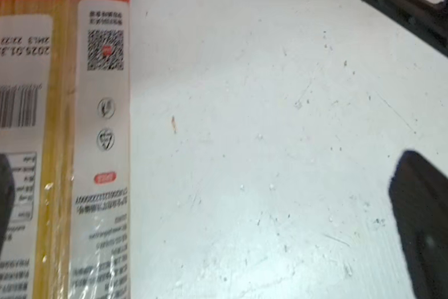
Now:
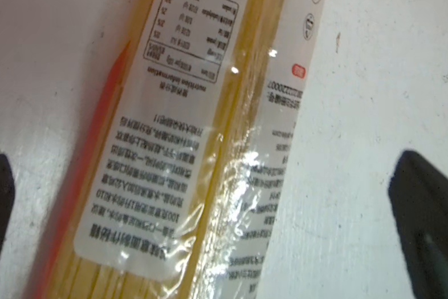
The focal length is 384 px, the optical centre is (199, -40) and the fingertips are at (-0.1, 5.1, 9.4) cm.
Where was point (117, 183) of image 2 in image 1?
out of view
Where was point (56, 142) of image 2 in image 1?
out of view
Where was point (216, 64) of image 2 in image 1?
[29, 205]
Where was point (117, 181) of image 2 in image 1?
out of view
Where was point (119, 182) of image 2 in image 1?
out of view
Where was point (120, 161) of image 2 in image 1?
out of view
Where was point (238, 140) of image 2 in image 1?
[59, 255]
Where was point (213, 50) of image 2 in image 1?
[23, 195]
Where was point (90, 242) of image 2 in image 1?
out of view
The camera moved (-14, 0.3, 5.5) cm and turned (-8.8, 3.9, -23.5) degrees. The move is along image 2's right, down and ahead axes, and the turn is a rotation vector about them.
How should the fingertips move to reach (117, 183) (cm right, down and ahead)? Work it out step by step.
Match in image 1: out of view, so can't triangulate
Depth by eye ≈ 13.3 cm
Right of the camera ≈ -2.9 cm
Down from the camera ≈ 7.2 cm
From the fingertips = (right, down, depth) - fingertips = (-2.9, 7.2, 13.3) - (-0.1, 5.1, 9.4) = (-2.8, 2.1, 3.9) cm
Between the fingers? no
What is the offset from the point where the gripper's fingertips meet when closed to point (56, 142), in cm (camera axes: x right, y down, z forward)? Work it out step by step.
Match in image 1: out of view, so can't triangulate
Depth by eye ≈ 14.4 cm
Right of the camera ≈ -5.4 cm
Down from the camera ≈ 6.4 cm
From the fingertips = (right, down, depth) - fingertips = (-5.4, 6.4, 14.4) - (-0.1, 5.1, 9.4) = (-5.3, 1.3, 5.0) cm
Between the fingers? no
